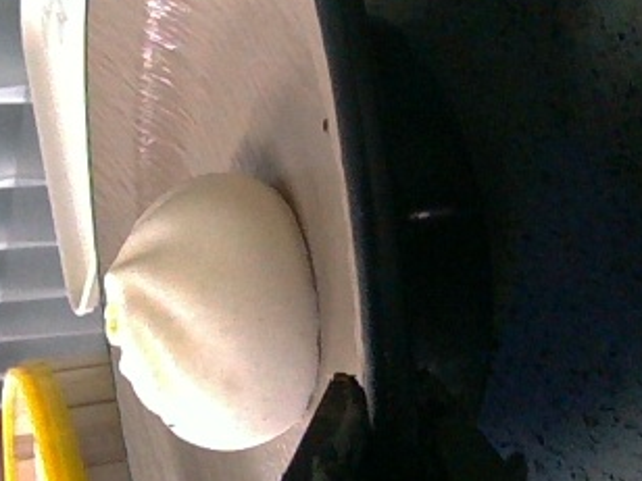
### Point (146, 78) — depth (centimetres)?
around 23.6cm

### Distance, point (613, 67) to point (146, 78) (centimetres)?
around 14.0cm

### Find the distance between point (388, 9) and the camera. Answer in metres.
around 0.194m

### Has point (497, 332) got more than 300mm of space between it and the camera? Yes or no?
no

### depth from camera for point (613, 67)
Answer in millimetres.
around 138mm

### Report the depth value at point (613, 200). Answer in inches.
around 5.6in

